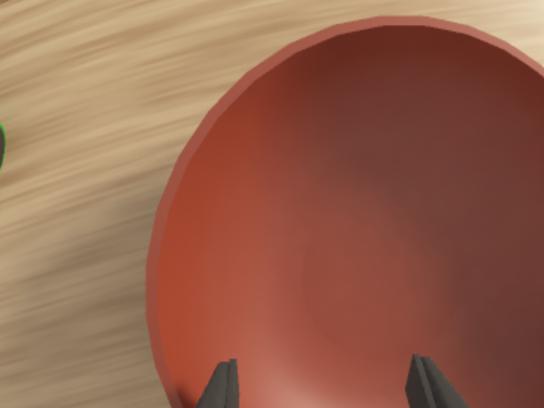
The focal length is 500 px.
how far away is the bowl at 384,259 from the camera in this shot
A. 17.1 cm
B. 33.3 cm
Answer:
A
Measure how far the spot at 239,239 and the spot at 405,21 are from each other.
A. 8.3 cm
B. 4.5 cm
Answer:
A
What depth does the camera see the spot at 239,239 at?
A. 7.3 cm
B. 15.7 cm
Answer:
B
